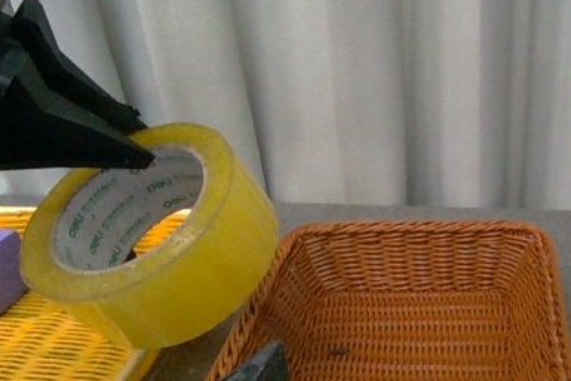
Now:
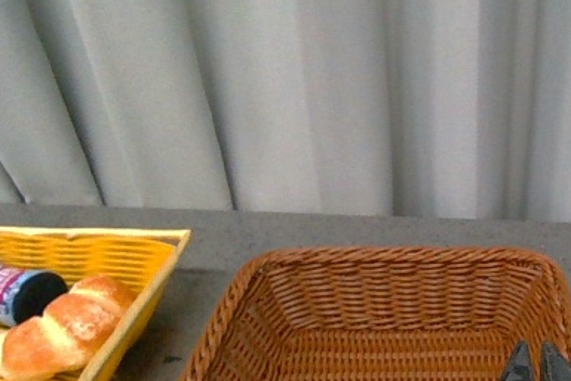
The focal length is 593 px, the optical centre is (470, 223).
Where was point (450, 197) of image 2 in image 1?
[456, 190]
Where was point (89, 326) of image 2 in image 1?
hidden
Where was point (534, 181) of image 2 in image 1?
[530, 175]
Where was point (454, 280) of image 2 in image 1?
[460, 248]
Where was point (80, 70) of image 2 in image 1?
[143, 81]
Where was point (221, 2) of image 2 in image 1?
[264, 22]
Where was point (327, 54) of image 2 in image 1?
[352, 64]
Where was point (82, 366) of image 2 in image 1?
hidden
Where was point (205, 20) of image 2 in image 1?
[250, 37]
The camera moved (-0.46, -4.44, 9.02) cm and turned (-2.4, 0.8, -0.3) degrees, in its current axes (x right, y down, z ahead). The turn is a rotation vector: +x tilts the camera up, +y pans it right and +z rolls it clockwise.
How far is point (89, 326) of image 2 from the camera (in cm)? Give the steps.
Same point in image 1: hidden, so can't triangulate
Depth ≈ 40.9 cm
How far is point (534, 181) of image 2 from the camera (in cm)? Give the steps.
Same point in image 1: (530, 175)
Lens distortion: small
Without the rotation = (530, 175) rotated by (2.4, -0.8, 0.3) degrees = (522, 150)
Shift in y = 150 − 181 = -31 px
Pixels from centre = 150 − 223 = -73 px
Depth = (focal length × move down − pixels from centre × move ahead) / shift = (593 × (-4.44) − (-73) × 9.02) / (-31) = (-2632.92 − (-658.46)) / (-31) = -1974.46 / (-31) = 63.7 cm
